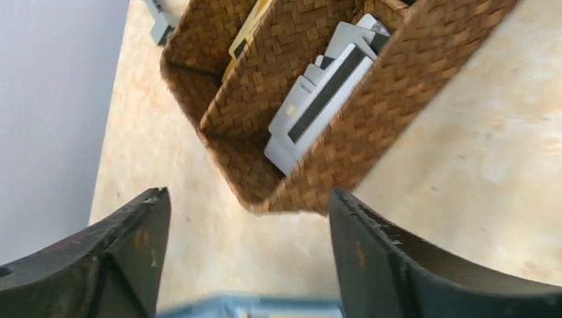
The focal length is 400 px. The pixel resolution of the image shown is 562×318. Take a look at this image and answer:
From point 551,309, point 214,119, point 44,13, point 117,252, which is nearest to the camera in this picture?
point 551,309

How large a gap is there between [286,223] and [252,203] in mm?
87

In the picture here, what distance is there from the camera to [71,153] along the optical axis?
2.052ft

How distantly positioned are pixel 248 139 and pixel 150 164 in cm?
21.0

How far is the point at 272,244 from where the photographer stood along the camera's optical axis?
34.4 centimetres

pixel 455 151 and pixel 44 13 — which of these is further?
pixel 44 13

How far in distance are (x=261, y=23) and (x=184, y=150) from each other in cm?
22.5

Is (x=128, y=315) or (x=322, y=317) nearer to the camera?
(x=128, y=315)

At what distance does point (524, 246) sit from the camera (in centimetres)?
22.2

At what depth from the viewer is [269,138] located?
0.354 meters

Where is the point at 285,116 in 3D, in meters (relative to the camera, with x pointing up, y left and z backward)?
(0.034, -0.003, -0.320)

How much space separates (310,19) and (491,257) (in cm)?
19.1

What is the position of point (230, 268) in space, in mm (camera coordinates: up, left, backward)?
(-104, 48, -378)

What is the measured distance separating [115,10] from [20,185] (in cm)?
31.6

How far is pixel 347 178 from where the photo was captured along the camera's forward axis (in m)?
0.273

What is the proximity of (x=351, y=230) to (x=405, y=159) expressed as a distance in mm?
168

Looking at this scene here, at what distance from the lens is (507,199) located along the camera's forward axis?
229 millimetres

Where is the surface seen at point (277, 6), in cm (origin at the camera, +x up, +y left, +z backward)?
(10.2, 0.3, -26.0)

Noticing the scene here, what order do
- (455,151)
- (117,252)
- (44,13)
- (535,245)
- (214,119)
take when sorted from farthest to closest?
(44,13) > (214,119) > (455,151) > (535,245) > (117,252)

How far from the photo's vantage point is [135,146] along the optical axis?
20.92 inches

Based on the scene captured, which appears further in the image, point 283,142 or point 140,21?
point 140,21

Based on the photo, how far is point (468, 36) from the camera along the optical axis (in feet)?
0.741

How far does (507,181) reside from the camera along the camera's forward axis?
0.230 m
